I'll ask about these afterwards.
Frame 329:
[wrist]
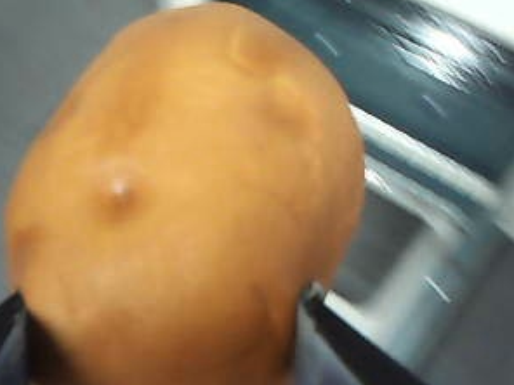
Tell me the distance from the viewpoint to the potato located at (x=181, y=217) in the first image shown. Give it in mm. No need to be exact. about 114 mm
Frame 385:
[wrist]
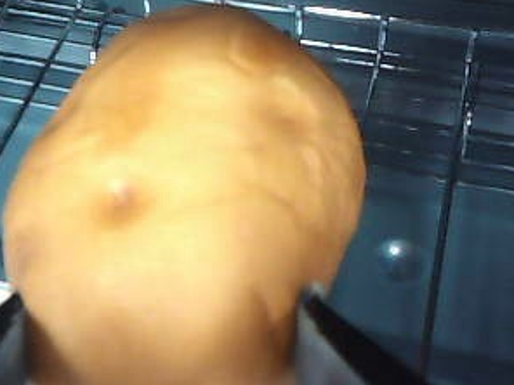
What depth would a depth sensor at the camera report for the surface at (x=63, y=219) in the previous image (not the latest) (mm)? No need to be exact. about 116 mm
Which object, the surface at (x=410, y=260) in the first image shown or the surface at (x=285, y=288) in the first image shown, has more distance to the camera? the surface at (x=410, y=260) in the first image shown
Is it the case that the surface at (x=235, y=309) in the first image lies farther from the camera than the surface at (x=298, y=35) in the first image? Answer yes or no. no
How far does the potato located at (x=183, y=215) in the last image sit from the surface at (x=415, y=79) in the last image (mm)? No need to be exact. about 173 mm
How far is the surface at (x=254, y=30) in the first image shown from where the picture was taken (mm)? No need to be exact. about 140 mm
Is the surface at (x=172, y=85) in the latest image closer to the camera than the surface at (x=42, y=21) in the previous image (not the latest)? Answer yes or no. yes
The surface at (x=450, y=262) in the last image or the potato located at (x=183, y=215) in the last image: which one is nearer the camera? the potato located at (x=183, y=215) in the last image
